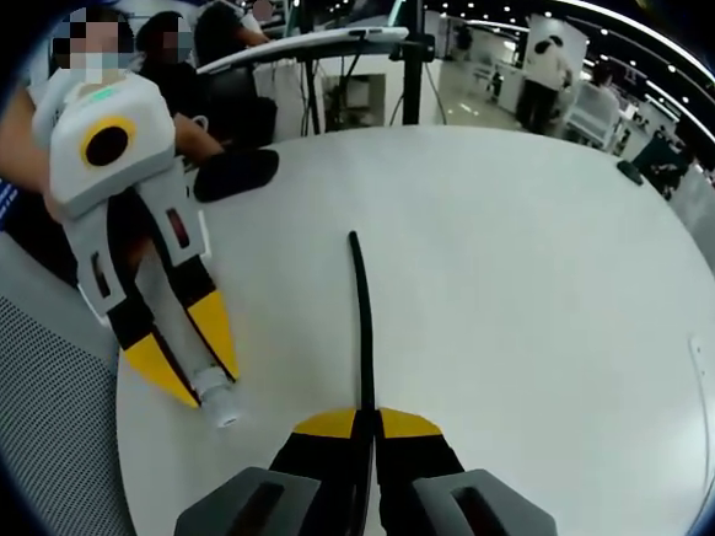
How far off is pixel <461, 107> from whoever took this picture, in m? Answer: 2.685 m
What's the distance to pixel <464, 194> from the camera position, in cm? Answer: 22.9 cm
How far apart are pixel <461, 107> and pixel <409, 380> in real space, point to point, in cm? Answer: 357.2 cm
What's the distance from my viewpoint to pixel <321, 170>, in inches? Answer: 10.2 in
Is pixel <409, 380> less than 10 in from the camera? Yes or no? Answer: Yes
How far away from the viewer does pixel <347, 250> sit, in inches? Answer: 7.3 in
